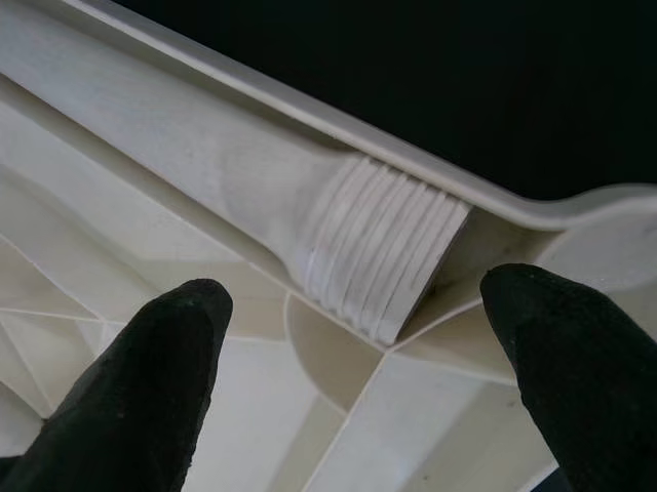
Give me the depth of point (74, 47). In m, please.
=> It's roughly 0.14 meters from the lens.
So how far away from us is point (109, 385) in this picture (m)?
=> Maybe 0.06 meters.
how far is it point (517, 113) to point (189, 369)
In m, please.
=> It's about 0.11 meters.
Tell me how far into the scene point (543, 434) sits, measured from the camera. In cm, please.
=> About 8 centimeters.
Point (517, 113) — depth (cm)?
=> That's 12 centimeters.
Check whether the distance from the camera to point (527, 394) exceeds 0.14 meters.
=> No.
